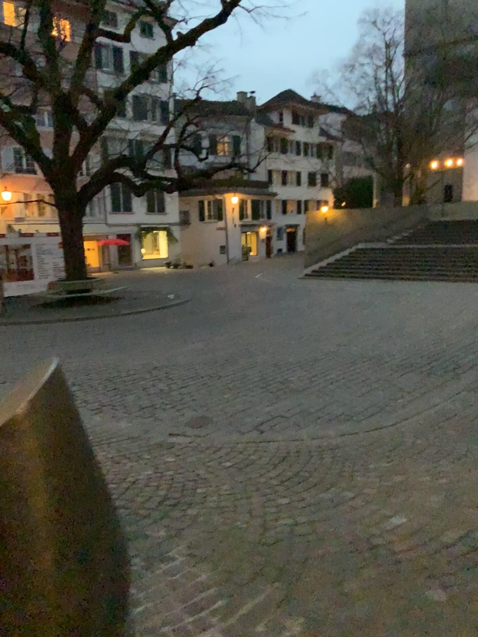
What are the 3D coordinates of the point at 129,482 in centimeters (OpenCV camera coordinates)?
(-78, 122, 376)

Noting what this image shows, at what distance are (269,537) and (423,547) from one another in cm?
82

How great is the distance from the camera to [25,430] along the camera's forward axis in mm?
1625

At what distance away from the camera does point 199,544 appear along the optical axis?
9.35 feet

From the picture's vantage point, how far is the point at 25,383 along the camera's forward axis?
1733mm

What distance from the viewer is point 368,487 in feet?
11.8

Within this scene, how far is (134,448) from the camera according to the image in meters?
4.57

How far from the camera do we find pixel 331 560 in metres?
2.68

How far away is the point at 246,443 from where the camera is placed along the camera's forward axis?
4.77 meters

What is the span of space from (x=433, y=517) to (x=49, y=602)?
2307 mm

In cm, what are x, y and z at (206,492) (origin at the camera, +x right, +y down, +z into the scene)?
(-21, 123, 358)

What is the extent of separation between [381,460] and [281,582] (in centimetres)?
190

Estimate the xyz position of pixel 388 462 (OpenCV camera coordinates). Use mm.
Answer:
(1167, 1174, 4074)

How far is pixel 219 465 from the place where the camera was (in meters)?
4.15

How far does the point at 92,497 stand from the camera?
1.85 meters
